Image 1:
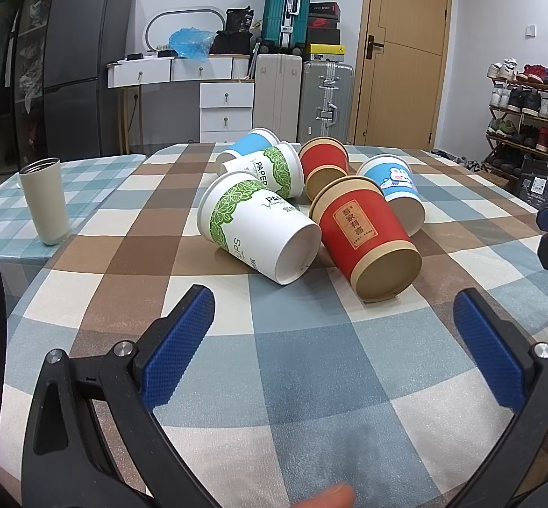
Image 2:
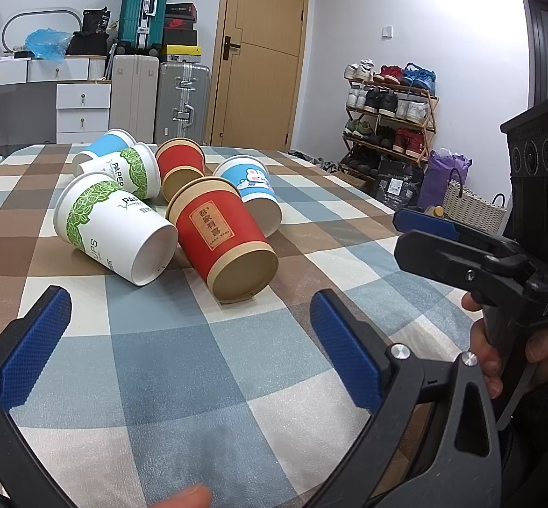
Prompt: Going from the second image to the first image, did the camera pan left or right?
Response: Left

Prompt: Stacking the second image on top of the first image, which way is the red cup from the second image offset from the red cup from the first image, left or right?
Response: Left

